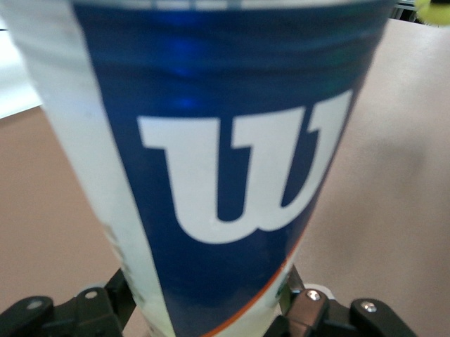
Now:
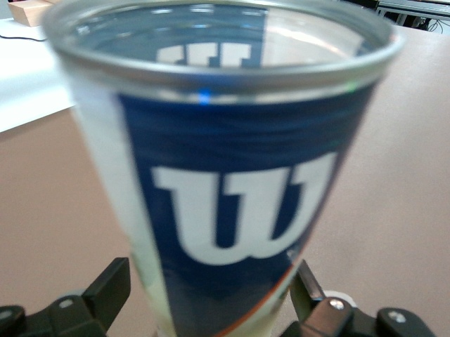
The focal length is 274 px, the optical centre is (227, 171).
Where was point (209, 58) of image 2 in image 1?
hidden
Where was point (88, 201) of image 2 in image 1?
[78, 192]
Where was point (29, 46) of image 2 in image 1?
hidden
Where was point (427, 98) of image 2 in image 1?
[421, 90]
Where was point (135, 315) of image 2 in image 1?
hidden
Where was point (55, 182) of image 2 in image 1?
[45, 173]
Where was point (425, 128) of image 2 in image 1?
[419, 120]
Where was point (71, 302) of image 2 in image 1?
on the gripper
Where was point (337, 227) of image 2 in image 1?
[329, 217]
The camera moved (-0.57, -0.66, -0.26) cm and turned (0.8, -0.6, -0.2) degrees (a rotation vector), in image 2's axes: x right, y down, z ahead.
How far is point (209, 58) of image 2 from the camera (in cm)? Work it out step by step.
Match in image 1: hidden, so can't triangulate
Estimated depth: about 18.4 cm
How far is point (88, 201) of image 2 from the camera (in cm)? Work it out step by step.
Match in image 1: (78, 192)
Lens distortion: small
Corrected for the turn = (78, 192) rotated by (-0.8, 0.6, 0.2) degrees = (81, 195)
Disparity in x = 81 - 88 = -7 px, too small to triangulate
Estimated depth: about 28.5 cm
